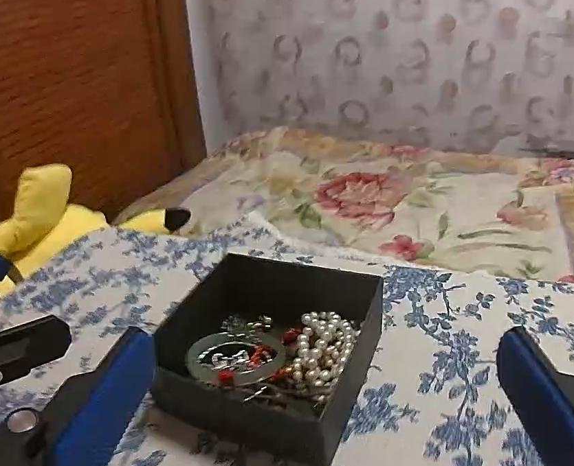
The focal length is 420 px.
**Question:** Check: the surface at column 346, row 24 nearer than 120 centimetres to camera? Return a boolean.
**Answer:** False

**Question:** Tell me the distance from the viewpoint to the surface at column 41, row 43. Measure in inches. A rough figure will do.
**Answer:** Approximately 33 inches

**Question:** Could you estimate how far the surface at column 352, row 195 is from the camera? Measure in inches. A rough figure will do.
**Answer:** Approximately 46 inches

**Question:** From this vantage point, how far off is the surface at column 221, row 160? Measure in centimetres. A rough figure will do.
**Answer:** Approximately 140 centimetres

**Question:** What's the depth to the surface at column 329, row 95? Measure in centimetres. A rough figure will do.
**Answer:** Approximately 211 centimetres

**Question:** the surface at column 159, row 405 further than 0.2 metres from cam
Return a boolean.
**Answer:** True

